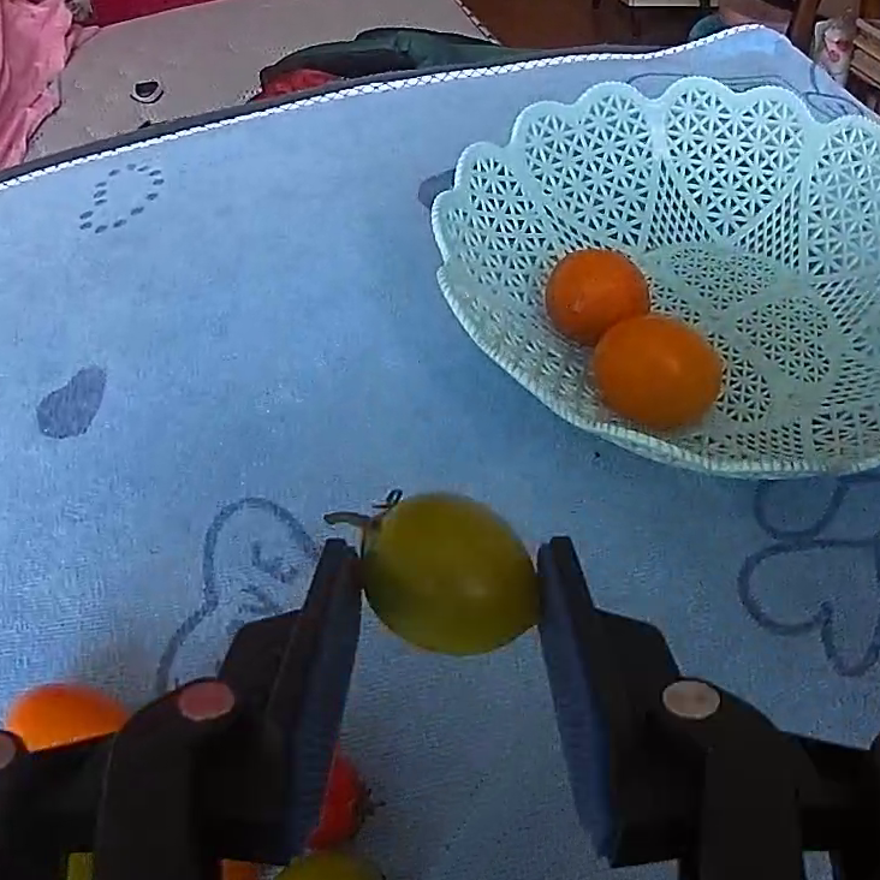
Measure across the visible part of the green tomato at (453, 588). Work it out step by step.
Actual size ≈ 3.0 cm
Edge pixels: (407, 496), (485, 653)
Size in the image = √((485 − 407)² + (653 − 496)²) = 175 px
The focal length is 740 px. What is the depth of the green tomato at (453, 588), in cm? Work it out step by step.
Distance from the camera = focal length × actual size / size in the image = 740 × 3.0 / 175 = 12.7 cm
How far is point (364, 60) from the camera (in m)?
0.869
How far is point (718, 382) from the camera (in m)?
0.241
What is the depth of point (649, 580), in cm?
21.6
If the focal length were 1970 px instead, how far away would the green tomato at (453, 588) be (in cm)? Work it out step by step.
Distance from the camera = focal length × actual size / size in the image = 1970 × 3.0 / 175 = 33.8 cm
